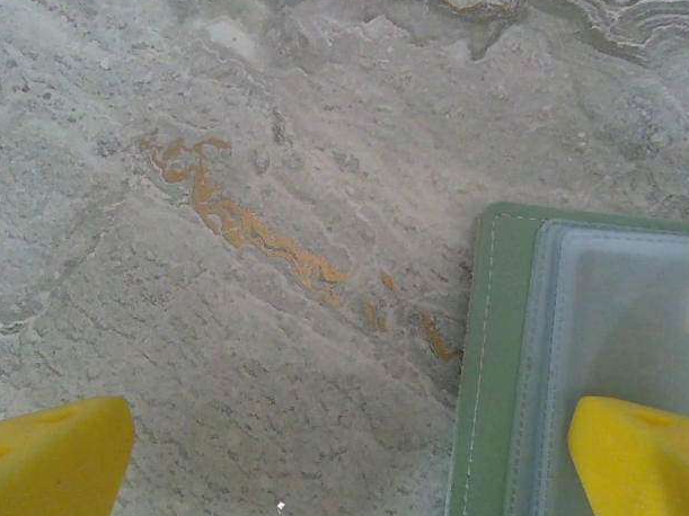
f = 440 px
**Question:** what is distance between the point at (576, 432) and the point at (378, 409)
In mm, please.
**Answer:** 44 mm

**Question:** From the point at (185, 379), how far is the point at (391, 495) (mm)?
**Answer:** 61 mm

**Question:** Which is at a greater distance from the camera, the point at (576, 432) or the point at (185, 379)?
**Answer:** the point at (185, 379)

